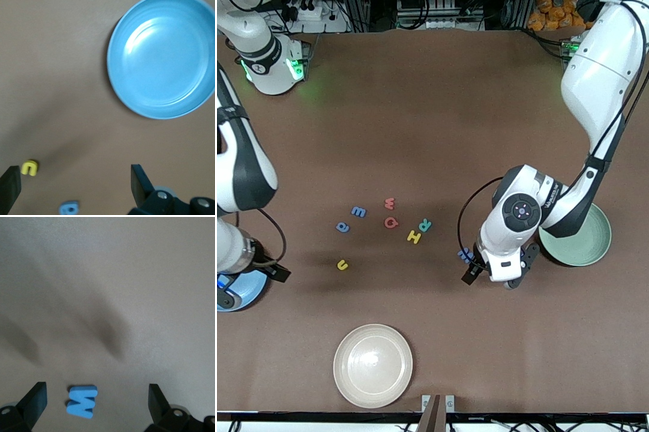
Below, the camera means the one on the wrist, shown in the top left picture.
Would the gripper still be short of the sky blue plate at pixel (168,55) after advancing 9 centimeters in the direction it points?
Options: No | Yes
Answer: Yes
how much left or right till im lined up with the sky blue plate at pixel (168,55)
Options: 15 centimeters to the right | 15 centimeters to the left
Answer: 15 centimeters to the right
